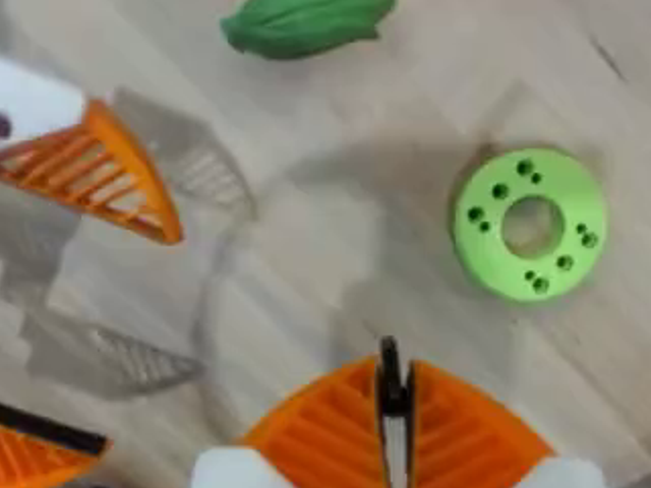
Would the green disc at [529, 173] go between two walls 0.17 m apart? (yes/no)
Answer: yes
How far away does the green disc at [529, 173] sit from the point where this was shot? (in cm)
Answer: 43 cm
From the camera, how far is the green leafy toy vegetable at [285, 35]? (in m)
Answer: 0.39 m
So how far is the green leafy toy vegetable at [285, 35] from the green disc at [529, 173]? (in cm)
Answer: 15 cm
